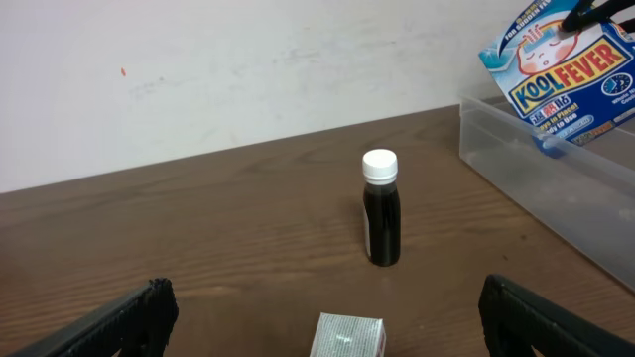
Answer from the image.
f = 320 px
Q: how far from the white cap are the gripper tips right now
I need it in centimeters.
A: 19.6 centimeters
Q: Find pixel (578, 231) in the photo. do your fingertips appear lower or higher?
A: lower
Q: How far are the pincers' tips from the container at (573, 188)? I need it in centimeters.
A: 30.0 centimeters
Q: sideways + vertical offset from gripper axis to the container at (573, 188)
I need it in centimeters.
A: 22.9 centimeters right, then 6.2 centimeters down
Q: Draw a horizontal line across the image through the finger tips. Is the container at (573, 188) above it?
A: yes
